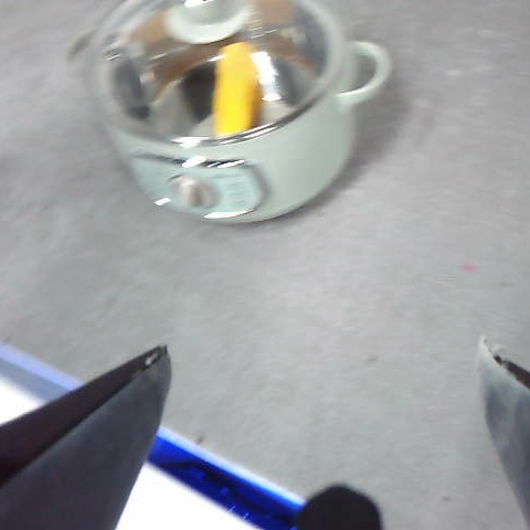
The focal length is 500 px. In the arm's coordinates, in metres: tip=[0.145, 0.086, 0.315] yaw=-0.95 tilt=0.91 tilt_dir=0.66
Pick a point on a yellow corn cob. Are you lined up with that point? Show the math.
Yellow corn cob: at (239, 94)
Where the gripper would land if lowered straight down: (344, 491)
Gap right in the image ≈ -0.103 m
Gap up in the image ≈ 0.351 m
Image right, in the arm's axes = (cos(yaw), sin(yaw)) = (cos(-0.95), sin(-0.95)) = (0.582, -0.813)
Image up, in the arm's axes = (-sin(yaw), cos(yaw)) = (0.813, 0.582)
Move = gap right × image right + gap up × image up = -0.103 × (0.582, -0.813) + 0.351 × (0.813, 0.582) = (0.225, 0.288) m
Target = tip + move = (0.145, 0.086) + (0.225, 0.288) = (0.370, 0.374) m
Distance to move = √(0.225² + 0.288²) = 0.365 m
Lined up (within 0.02 m)? 0.365 ≥ 0.02, so no
